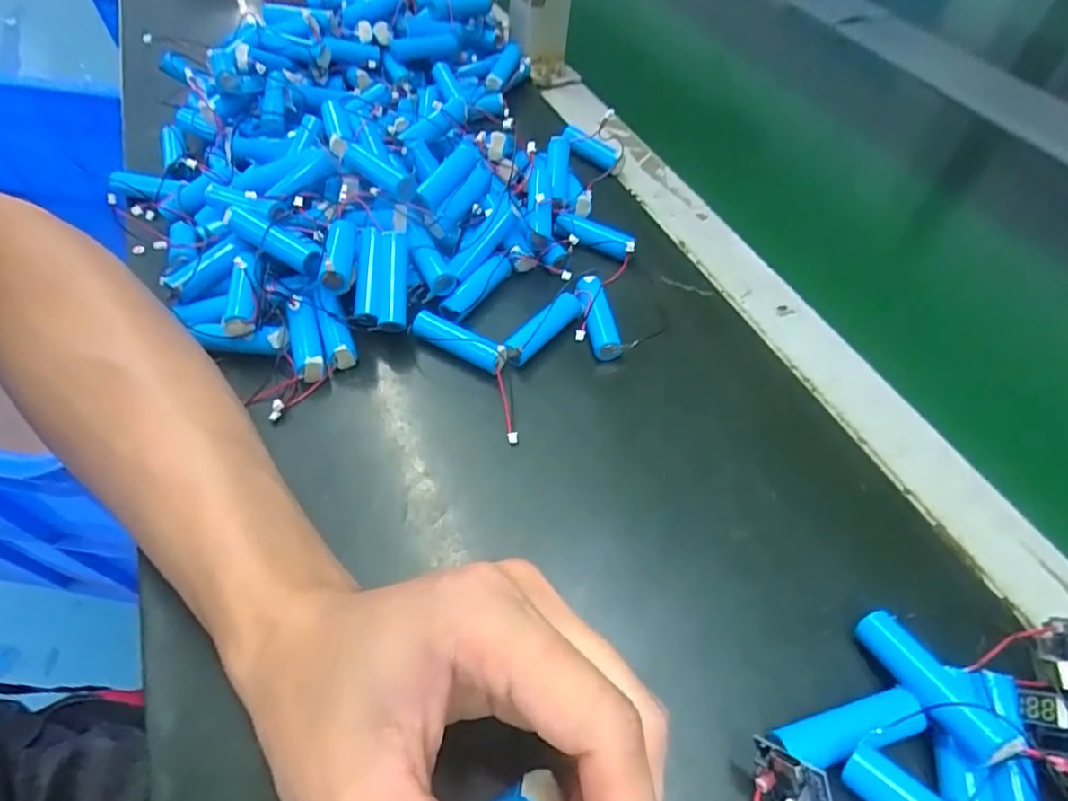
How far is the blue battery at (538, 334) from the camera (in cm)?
29.8
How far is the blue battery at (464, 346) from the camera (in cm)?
29.2
